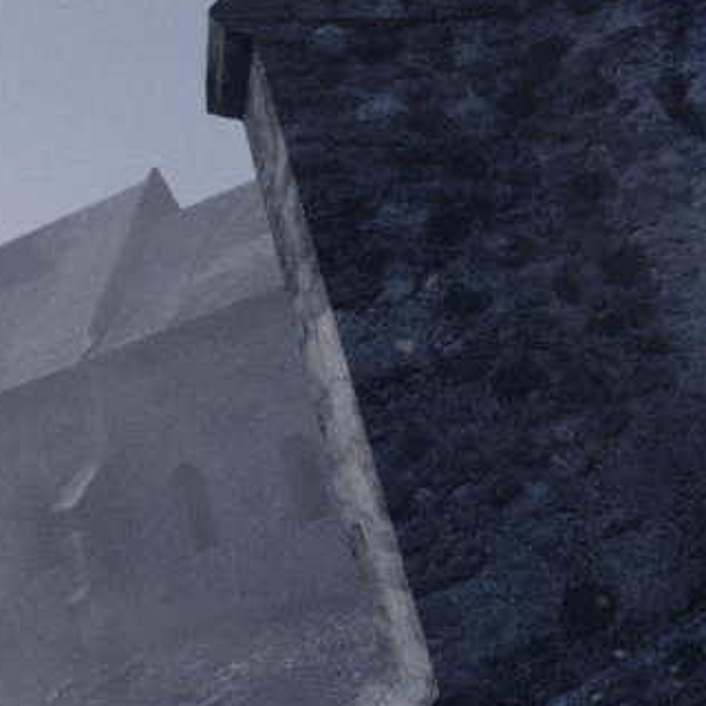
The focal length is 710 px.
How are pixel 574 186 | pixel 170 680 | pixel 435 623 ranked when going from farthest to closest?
pixel 170 680, pixel 574 186, pixel 435 623

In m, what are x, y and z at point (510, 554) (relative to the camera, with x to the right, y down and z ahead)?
(0.53, 0.65, 2.36)

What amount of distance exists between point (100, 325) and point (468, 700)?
1755 centimetres

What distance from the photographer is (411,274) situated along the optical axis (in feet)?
8.16

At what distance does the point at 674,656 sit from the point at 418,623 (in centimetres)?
91

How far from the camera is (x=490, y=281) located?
8.37ft

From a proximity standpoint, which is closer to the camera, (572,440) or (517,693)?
(517,693)

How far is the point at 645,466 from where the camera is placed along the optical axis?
2.57 metres

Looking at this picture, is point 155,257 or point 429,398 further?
point 155,257

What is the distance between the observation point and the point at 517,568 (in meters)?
2.36

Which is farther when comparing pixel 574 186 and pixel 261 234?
pixel 261 234

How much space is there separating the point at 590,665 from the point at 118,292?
61.0ft

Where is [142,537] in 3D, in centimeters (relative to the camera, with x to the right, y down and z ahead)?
(-475, 412, 1755)

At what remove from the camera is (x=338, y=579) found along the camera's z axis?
15.6 metres

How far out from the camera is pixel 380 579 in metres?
2.52

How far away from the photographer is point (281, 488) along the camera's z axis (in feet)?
53.3

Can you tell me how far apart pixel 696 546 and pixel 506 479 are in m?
0.81

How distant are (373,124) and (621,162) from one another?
1021mm

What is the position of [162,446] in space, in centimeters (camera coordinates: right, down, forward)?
(-436, 207, 1747)

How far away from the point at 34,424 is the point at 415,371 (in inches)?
707

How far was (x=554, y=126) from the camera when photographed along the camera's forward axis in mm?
2780

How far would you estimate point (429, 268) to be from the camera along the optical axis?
8.23 feet

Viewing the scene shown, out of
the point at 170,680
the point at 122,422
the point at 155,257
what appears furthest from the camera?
the point at 155,257
